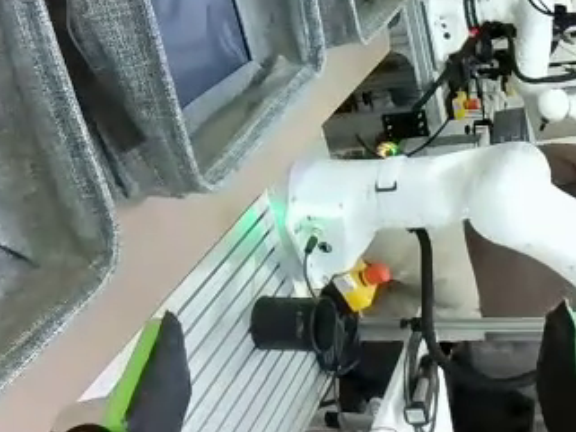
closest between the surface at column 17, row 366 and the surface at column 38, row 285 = The surface at column 17, row 366
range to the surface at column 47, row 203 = 14.5 inches
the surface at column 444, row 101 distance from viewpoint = 81.9 inches
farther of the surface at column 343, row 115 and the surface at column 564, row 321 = The surface at column 343, row 115
